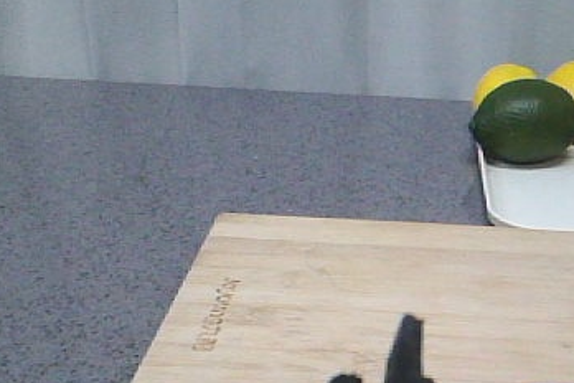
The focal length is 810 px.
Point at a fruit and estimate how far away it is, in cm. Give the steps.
Pixel: (526, 121)
Opposite edges: (511, 81), (538, 162)
Size in pixels = √((538 − 511)² + (162 − 81)²) = 85 px
True size ≈ 6.8 cm
Depth = focal length × true size / size in pixels = 810 × 6.8 / 85 = 64.8 cm
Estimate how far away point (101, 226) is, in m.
0.537
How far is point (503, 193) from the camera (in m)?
0.608
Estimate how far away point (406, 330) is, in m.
0.132
